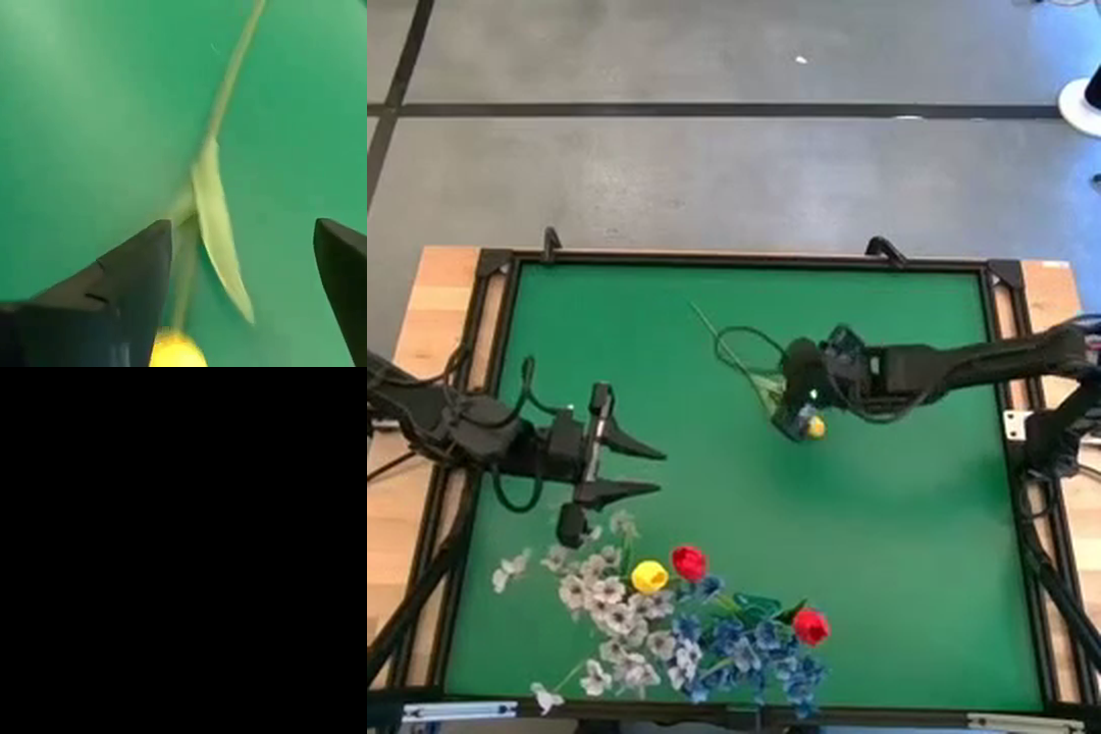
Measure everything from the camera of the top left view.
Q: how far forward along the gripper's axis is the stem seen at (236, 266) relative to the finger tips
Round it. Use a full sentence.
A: Along where the gripper points, the separation between its tips and the stem seen at (236, 266) is 7 cm.
